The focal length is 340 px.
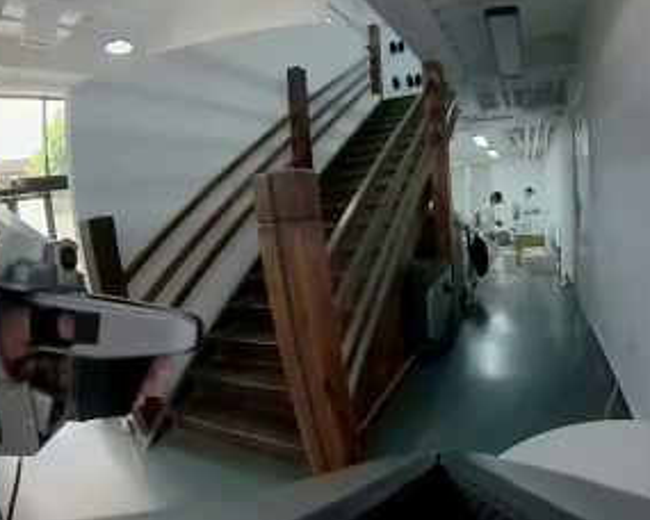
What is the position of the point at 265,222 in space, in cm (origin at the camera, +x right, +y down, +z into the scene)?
(-18.6, -11.7, 111.9)

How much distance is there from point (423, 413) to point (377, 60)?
16.731 ft

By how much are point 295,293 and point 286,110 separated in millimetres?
2777

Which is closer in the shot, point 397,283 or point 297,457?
point 297,457

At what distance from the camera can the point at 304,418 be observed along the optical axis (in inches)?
48.47

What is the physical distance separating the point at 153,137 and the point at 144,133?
0.225 ft

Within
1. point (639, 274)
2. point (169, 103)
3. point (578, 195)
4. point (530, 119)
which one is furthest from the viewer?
point (530, 119)

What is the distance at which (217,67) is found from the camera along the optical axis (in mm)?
2642

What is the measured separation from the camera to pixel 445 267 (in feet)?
7.991

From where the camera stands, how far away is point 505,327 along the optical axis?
2663 mm

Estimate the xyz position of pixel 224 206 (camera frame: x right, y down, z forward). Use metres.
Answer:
(-0.760, -0.400, 2.694)

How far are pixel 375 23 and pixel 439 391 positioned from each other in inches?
215.89

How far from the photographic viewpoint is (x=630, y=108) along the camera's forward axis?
3.714ft

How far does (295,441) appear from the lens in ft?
5.093

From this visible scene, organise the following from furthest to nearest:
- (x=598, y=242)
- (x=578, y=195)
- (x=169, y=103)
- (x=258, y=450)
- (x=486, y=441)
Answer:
(x=578, y=195) → (x=169, y=103) → (x=598, y=242) → (x=258, y=450) → (x=486, y=441)

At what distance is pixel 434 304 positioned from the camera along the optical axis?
2326 mm

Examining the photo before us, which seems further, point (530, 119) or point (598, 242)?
point (530, 119)

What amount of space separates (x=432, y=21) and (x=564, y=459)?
2.763 m

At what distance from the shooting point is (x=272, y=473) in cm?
154.5

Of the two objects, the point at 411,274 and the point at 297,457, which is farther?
the point at 411,274

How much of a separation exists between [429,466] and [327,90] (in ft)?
14.016

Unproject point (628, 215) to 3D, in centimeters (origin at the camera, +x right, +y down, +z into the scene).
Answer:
(148.6, -25.9, 127.9)

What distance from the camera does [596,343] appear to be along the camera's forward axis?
189.9 centimetres
